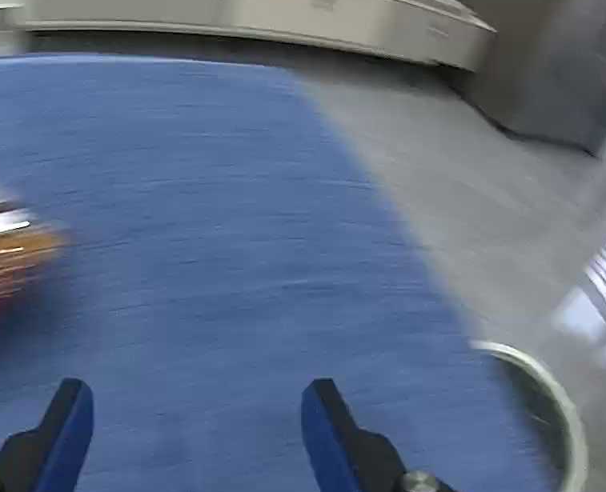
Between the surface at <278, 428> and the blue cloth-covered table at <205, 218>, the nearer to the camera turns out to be the surface at <278, 428>.
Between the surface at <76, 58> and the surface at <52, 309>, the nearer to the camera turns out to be the surface at <52, 309>.
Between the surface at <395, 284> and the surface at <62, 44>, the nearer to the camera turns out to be the surface at <395, 284>.
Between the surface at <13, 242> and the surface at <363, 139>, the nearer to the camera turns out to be the surface at <13, 242>.
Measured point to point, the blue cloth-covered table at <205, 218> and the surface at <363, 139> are 1228 millimetres apart.
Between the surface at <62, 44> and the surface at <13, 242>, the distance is 1411 millimetres.
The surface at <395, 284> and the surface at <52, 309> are 205 millimetres apart.
